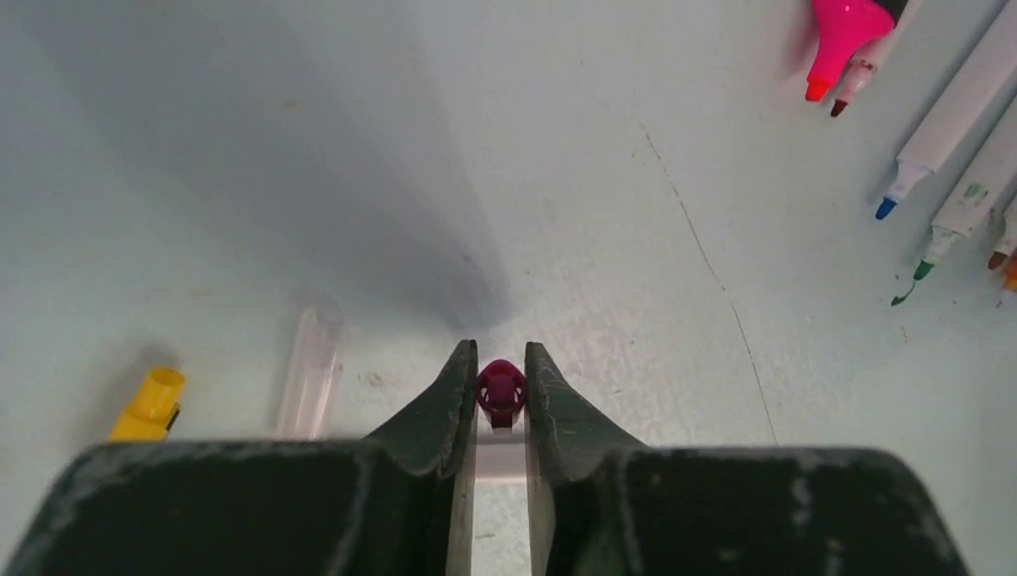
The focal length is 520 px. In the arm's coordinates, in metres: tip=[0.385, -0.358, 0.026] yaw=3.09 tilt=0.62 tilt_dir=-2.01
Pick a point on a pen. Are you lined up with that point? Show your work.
Pen: at (980, 78)
Spot straight below the gripper: (492, 331)
Offset right in the image ≈ 0.163 m
Offset up in the image ≈ 0.076 m
Image right, in the arm's axes = (cos(yaw), sin(yaw)) = (cos(3.09), sin(3.09)) = (-0.999, 0.052)
Image up, in the arm's axes = (-sin(yaw), cos(yaw)) = (-0.052, -0.999)
Move = offset right × image right + offset up × image up = 0.163 × (-0.999, 0.052) + 0.076 × (-0.052, -0.999) = (-0.167, -0.067) m
Target = tip + move = (0.385, -0.358) + (-0.167, -0.067) = (0.218, -0.425) m
Length of the move = √((-0.167)² + (-0.067)²) = 0.180 m
Lined up (within 0.02 m)? 0.180 ≥ 0.02, so no
